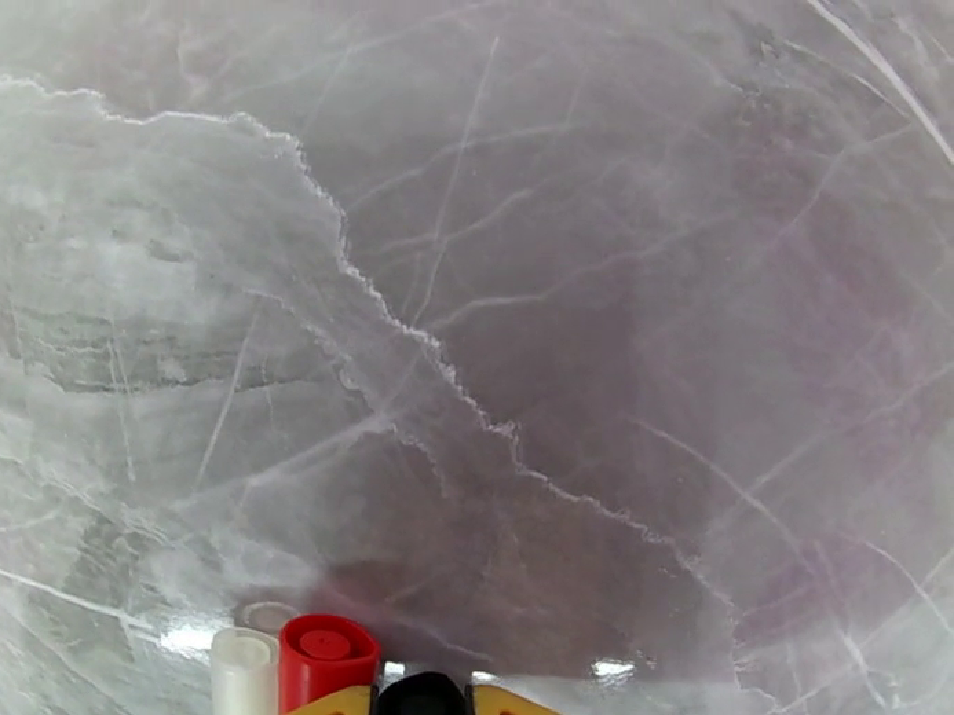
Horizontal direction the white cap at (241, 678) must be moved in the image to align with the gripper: right.
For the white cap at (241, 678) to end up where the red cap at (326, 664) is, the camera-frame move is 0.8 inches right, 0.4 inches up and 0.4 inches back.
